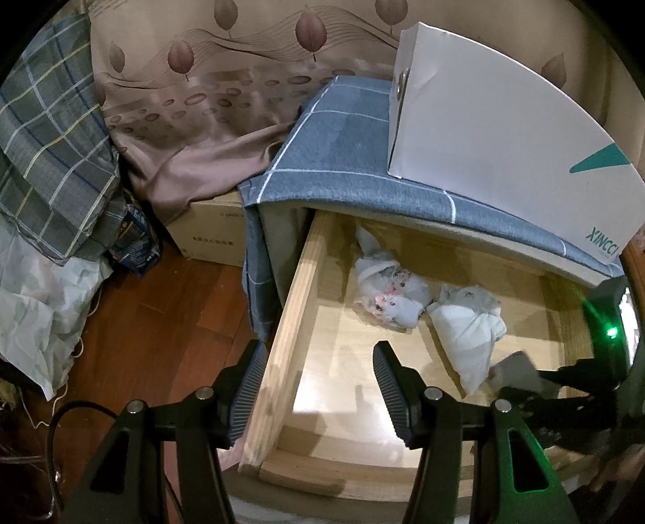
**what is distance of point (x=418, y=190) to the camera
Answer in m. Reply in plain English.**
Measured from the camera, point (x=418, y=190) is 0.15 meters away.

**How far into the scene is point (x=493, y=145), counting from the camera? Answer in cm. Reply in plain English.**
The z-distance from the camera to point (x=493, y=145) is 11 centimeters.

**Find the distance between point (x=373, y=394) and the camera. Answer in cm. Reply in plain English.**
The camera is separated from point (x=373, y=394) by 22 centimeters.

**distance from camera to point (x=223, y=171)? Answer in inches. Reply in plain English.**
The range from the camera to point (x=223, y=171) is 19 inches.

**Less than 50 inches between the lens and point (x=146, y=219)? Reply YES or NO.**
YES.

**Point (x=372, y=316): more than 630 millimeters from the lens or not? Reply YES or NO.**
NO.

